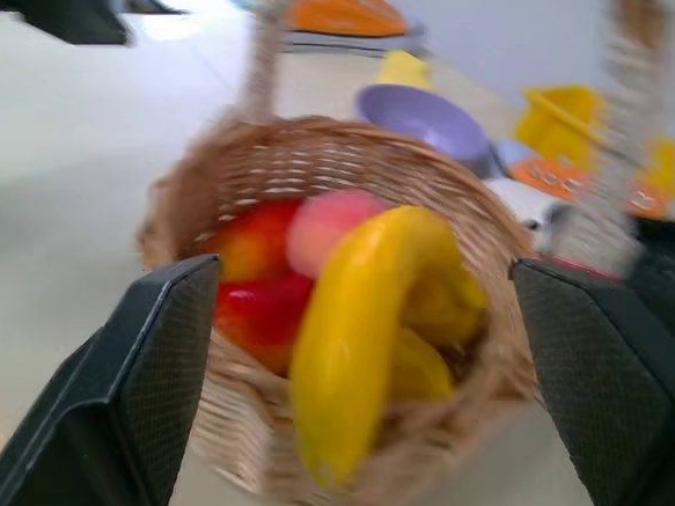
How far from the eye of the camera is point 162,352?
2.65 inches

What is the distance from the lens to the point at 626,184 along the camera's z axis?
0.145m

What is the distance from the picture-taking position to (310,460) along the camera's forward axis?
0.454 feet

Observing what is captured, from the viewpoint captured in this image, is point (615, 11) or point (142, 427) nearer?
point (142, 427)

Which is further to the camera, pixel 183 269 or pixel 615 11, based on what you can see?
pixel 615 11

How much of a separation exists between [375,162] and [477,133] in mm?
222

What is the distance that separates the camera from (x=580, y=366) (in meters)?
0.076

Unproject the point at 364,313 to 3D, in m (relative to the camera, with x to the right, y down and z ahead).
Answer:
(0.009, 0.020, 0.156)

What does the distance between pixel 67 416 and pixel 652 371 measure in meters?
0.075

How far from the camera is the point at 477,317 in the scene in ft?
0.788

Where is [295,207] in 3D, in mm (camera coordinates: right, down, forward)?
(-27, -29, 291)

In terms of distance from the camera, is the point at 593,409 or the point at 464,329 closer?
the point at 593,409

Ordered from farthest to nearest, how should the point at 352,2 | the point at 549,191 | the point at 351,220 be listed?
the point at 352,2
the point at 549,191
the point at 351,220

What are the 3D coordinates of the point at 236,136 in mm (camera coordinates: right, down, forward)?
(-56, -65, 251)

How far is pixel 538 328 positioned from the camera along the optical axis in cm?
9.3

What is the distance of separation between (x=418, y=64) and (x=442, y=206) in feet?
1.439

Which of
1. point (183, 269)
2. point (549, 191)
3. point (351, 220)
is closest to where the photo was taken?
point (183, 269)

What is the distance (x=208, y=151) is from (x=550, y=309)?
194 mm

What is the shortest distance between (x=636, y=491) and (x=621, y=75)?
0.373ft

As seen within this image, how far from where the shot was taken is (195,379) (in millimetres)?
83

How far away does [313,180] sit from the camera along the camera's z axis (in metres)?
0.302

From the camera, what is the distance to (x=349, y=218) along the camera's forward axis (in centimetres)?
23.9

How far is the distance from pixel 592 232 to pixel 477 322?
0.097 m
